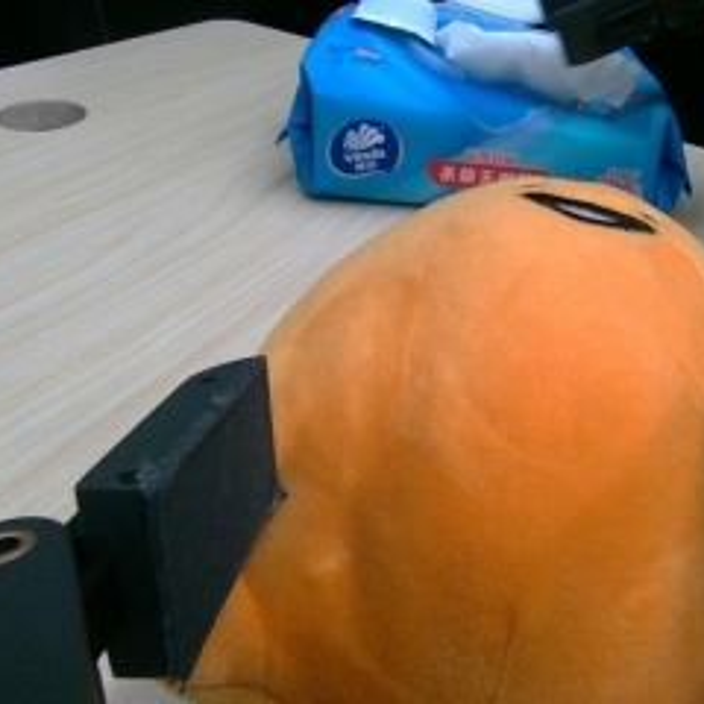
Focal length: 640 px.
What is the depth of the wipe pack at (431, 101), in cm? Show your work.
Physical span ≈ 18.7 cm
Endpoints: (295, 99), (671, 107)
Apparent span = sqrt((671 - 295)^2 + (107 - 99)^2) = 376 px
Distance from the camera = focal length * physical span / apparent span = 640 * 18.7 / 376 = 31.8 cm
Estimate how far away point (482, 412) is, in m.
0.090
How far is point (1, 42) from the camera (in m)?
1.598
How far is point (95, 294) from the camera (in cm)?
25.8
